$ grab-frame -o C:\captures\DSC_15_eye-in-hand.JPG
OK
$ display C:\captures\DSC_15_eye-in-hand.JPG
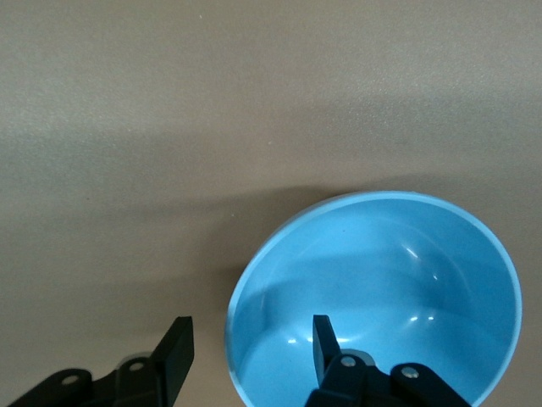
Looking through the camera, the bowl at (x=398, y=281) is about 7.5 inches away.
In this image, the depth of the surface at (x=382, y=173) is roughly 7.3 inches.
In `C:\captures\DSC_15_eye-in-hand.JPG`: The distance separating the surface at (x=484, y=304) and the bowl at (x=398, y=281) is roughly 1.7 inches.
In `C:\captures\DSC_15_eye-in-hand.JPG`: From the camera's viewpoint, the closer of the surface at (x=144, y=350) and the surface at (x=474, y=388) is the surface at (x=474, y=388).
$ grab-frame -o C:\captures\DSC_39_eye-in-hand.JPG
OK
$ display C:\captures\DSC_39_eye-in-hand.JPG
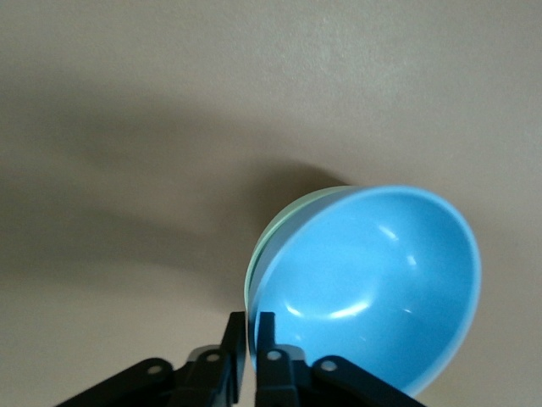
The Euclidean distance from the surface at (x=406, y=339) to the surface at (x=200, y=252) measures 6.1 inches.
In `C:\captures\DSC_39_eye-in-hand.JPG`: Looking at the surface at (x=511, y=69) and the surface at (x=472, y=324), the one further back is the surface at (x=472, y=324).
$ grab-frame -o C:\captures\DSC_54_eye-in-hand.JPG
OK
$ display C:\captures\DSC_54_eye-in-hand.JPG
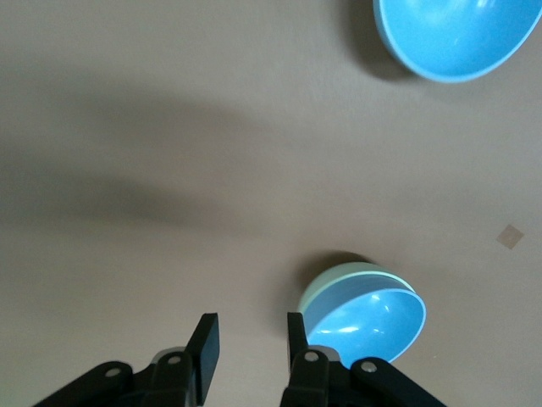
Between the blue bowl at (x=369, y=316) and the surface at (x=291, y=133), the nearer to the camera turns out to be the surface at (x=291, y=133).
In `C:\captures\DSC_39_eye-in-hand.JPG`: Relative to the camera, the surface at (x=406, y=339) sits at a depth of 7.3 inches.
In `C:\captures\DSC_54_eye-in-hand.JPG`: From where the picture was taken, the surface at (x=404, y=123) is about 12.8 inches away.
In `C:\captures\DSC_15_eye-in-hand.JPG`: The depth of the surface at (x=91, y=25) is 6.2 inches.
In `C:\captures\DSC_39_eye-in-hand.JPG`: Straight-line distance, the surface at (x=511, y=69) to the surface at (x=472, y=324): 9.1 inches.
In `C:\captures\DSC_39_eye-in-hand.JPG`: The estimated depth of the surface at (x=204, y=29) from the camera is 7.9 inches.
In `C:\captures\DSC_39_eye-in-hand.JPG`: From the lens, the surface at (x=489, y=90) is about 9.3 inches away.
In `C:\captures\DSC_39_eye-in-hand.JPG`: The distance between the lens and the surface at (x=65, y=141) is 8.4 inches.
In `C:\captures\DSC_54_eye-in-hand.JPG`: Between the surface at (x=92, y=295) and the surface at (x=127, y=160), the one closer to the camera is the surface at (x=127, y=160).
